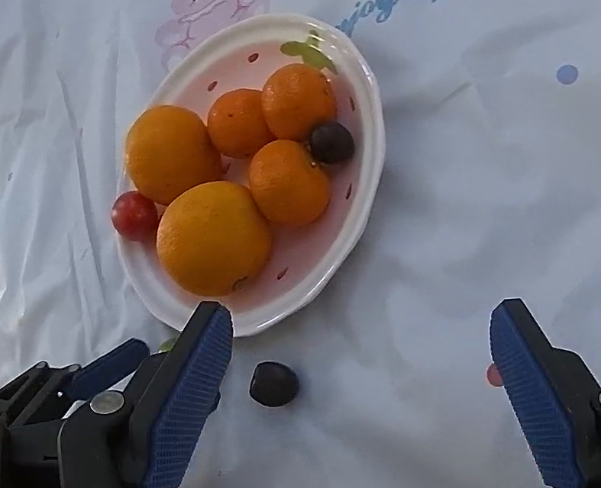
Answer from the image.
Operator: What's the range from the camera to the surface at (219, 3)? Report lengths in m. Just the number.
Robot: 0.33
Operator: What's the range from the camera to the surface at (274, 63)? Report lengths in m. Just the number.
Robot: 0.28
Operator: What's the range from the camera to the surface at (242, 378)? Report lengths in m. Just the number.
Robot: 0.25
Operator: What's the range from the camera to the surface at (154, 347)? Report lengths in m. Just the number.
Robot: 0.28
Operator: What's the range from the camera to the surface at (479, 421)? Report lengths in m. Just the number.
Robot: 0.17
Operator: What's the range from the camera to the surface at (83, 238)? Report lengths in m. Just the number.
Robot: 0.34
